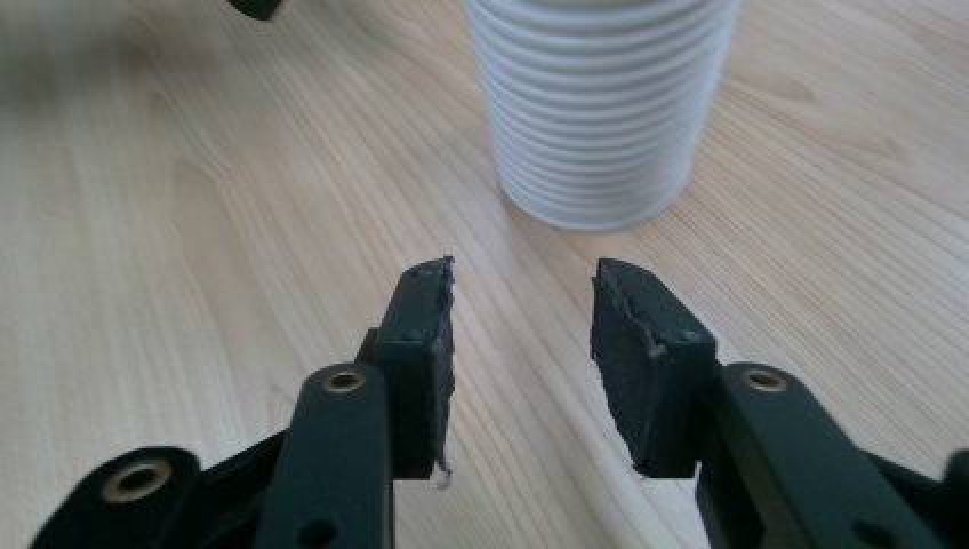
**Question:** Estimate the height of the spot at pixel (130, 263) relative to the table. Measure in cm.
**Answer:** Its height is 0.0 centimeters.

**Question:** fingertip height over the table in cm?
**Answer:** I'd estimate 5.0 centimeters.

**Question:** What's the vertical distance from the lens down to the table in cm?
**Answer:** It's 15.3 centimeters up.

